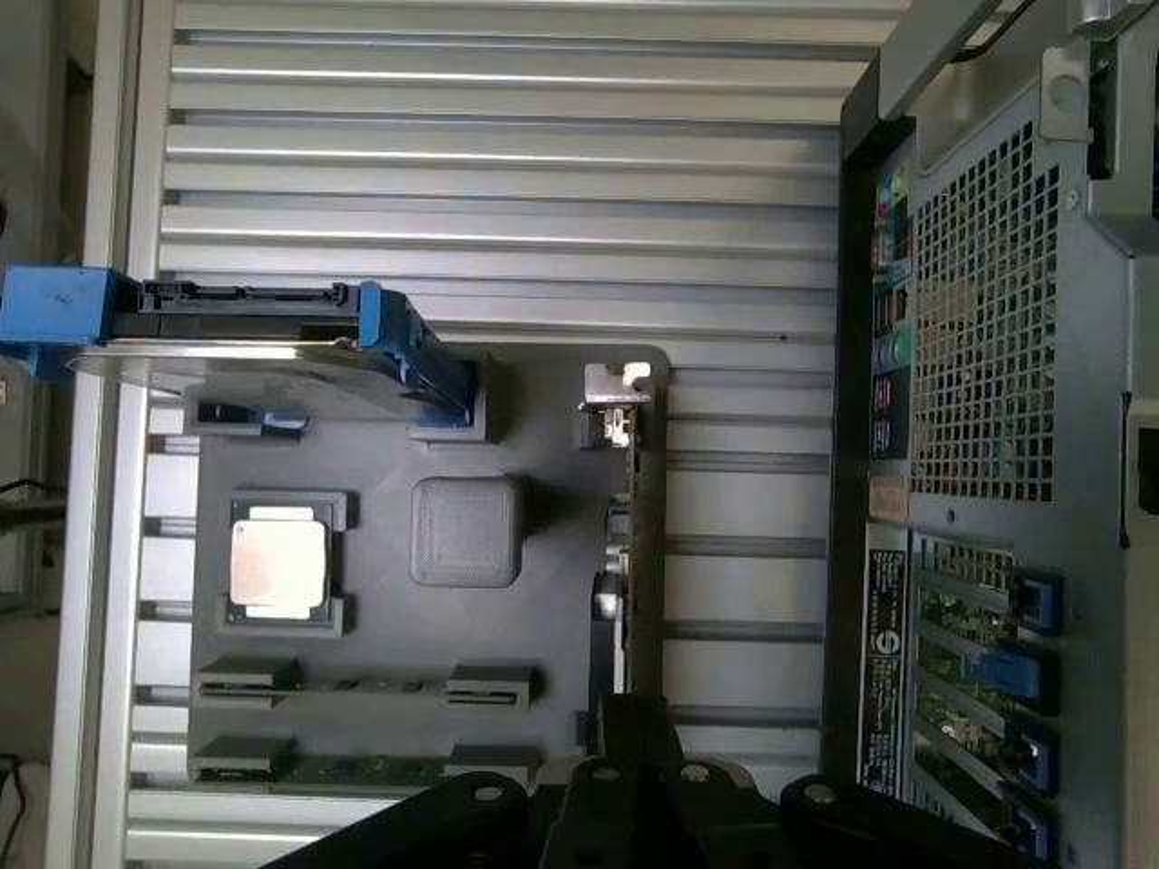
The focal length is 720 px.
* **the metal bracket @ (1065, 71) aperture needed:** 1.2 centimetres.
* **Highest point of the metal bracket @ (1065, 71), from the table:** 15.8 centimetres.
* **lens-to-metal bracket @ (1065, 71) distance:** 18.2 centimetres.
